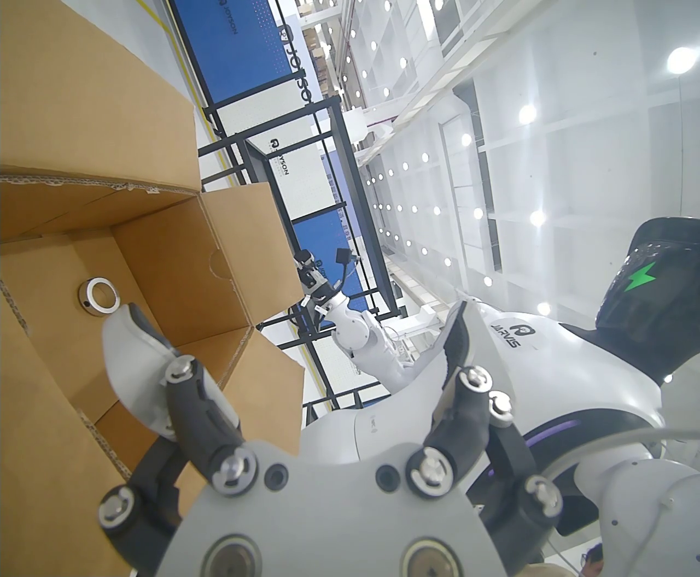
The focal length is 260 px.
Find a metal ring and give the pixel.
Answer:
[99, 296]

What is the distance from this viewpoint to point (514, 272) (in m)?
5.205

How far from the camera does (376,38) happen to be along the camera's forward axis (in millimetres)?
5738

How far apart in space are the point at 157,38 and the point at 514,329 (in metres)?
3.395

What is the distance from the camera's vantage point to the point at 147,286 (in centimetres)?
42.2

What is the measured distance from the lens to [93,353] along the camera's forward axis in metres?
0.304

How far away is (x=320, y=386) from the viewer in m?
3.365

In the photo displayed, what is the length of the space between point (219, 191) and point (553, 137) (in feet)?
17.612

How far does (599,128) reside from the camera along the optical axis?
10.597 feet

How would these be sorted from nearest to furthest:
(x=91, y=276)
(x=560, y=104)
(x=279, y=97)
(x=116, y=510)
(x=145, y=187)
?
1. (x=116, y=510)
2. (x=145, y=187)
3. (x=91, y=276)
4. (x=279, y=97)
5. (x=560, y=104)

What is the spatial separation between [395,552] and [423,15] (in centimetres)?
674.1

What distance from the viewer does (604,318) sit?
16.46 inches

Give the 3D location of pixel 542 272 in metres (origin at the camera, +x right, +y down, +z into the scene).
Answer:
(3.828, -0.386, 4.685)

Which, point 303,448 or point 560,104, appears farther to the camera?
point 560,104

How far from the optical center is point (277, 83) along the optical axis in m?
2.494

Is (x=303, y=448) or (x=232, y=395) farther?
(x=303, y=448)

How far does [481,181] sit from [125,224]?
247.73 inches

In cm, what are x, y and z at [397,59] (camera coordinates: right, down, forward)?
(137.6, -513.7, 549.6)
